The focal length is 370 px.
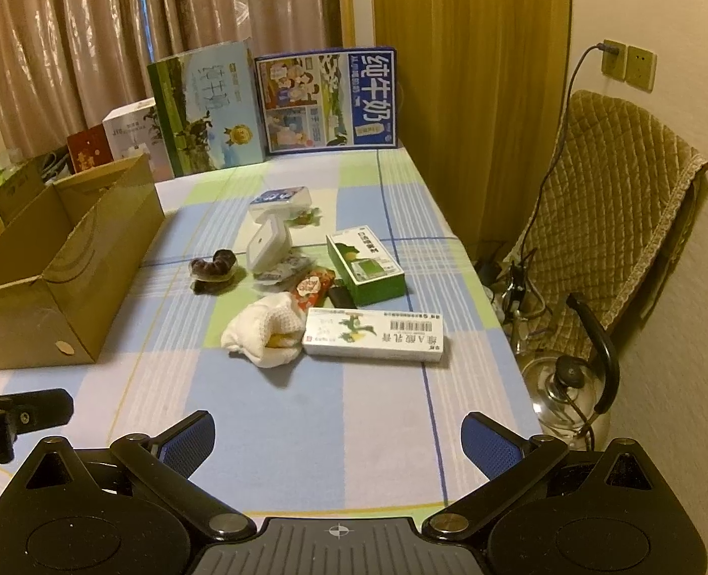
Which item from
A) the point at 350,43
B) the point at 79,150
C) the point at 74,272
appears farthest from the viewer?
the point at 350,43

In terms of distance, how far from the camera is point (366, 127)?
751mm

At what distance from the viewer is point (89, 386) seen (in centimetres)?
33.0

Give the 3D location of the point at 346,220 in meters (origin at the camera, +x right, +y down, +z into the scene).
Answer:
(-0.010, -0.101, 0.557)

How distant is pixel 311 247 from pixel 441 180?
577 millimetres

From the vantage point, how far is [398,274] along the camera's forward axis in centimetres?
40.4

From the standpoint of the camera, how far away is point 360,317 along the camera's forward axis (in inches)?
13.82

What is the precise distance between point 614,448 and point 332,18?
171.5 centimetres

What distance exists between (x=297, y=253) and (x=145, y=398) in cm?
25.3

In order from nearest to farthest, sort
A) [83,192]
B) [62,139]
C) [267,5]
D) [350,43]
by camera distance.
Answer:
[83,192] → [350,43] → [267,5] → [62,139]

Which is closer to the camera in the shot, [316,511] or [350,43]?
[316,511]

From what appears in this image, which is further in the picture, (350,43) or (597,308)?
(350,43)

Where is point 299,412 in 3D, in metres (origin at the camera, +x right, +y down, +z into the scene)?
(-0.047, 0.107, 0.310)

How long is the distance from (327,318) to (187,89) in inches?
23.24

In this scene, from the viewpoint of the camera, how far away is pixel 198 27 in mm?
1218

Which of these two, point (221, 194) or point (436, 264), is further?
point (221, 194)

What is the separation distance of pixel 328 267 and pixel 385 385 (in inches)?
7.55

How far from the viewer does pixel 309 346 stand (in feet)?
1.132

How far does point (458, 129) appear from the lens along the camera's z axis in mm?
861

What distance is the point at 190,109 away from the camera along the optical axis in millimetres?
654

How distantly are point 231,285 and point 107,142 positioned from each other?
1.829 ft

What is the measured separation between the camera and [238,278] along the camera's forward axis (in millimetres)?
463

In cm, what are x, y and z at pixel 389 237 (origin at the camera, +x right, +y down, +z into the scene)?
(4.8, -6.9, 51.5)
